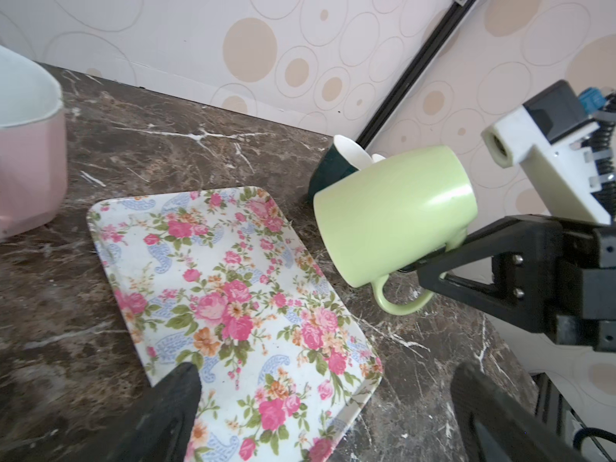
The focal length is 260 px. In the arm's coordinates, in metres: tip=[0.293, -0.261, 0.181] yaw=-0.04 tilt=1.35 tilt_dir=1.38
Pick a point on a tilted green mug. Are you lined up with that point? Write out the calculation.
Tilted green mug: pixel (392, 215)
Where the gripper would land, going straight down: (202, 458)
Error right in the image ≈ 0.046 m
Error up in the image ≈ 0.103 m
Image right, in the arm's axes = (cos(yaw), sin(yaw)) = (cos(-0.04), sin(-0.04)) = (0.999, -0.040)
Image up, in the arm's axes = (-sin(yaw), cos(yaw)) = (0.040, 0.999)
Move = error right × image right + error up × image up = 0.046 × (0.999, -0.040) + 0.103 × (0.040, 0.999) = (0.050, 0.101) m
Goal = tip + move = (0.293, -0.261) + (0.050, 0.101) = (0.343, -0.160) m
Length of the move = √(0.050² + 0.101²) = 0.113 m
Lined up (within 0.02 m)? 0.113 ≥ 0.02, so no
